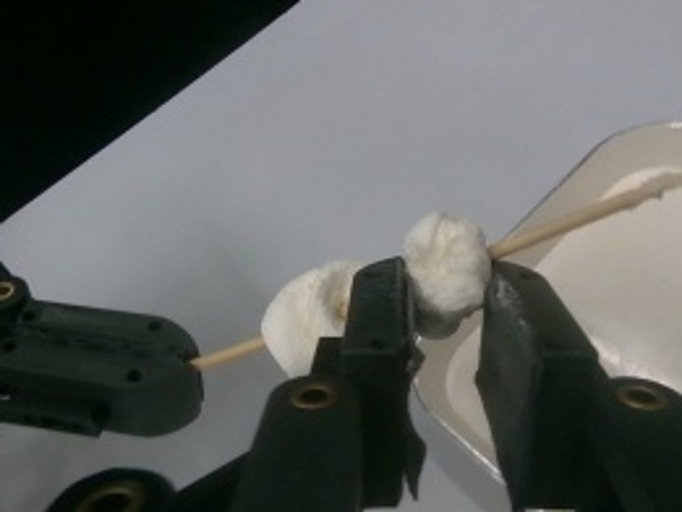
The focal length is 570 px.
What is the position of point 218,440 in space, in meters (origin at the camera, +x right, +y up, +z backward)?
(-0.048, -0.073, -0.226)

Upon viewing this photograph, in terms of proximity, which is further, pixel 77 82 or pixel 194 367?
pixel 77 82

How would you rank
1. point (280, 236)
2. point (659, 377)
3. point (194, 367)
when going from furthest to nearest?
point (280, 236) → point (659, 377) → point (194, 367)

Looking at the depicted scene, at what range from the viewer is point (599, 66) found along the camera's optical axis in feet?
0.906

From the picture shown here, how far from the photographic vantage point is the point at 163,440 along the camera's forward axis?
237 mm

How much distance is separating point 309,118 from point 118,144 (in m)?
0.154

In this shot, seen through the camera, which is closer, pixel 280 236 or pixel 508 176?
pixel 508 176

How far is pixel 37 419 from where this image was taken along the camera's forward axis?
125 mm

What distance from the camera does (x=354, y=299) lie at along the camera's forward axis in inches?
3.61

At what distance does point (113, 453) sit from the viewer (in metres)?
0.242

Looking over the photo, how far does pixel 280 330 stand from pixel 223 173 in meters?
0.228

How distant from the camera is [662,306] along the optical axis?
0.607 feet

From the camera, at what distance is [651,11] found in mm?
287

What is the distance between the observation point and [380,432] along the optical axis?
77 mm

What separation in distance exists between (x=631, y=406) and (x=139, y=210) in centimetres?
32.9

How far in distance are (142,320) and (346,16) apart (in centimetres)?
33.6

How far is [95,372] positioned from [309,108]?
25.9 cm

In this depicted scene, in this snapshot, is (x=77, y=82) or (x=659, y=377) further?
(x=77, y=82)

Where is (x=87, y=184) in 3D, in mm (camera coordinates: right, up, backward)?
(-169, 48, -397)

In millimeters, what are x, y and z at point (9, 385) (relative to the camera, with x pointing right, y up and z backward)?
(-69, -27, -122)

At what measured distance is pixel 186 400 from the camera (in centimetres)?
12.9

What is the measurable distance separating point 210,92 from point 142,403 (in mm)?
330

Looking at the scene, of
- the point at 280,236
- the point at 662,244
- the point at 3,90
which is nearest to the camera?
the point at 662,244
